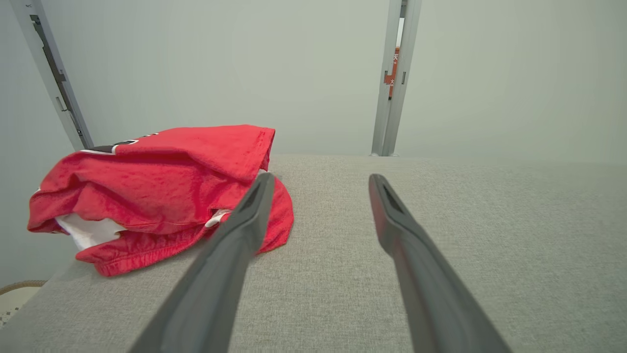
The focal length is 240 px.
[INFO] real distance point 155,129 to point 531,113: 119 centimeters
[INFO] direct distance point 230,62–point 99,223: 57 centimeters
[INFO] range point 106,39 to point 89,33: 5 centimeters
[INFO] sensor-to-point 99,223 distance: 22 centimeters
